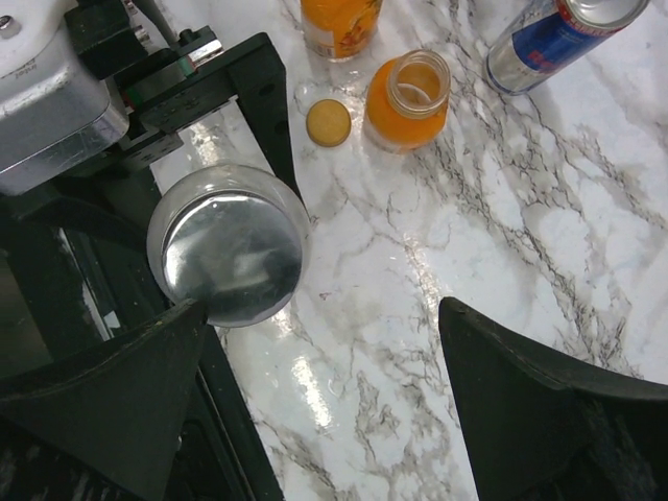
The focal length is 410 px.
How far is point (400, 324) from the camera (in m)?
0.383
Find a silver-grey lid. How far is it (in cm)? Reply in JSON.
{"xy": [233, 253], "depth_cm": 15.2}
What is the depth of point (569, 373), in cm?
7.8
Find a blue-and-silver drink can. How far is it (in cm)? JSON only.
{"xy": [553, 31], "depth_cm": 24.9}
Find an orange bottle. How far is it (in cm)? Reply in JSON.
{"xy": [339, 26], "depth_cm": 30.2}
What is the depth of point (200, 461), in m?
0.396
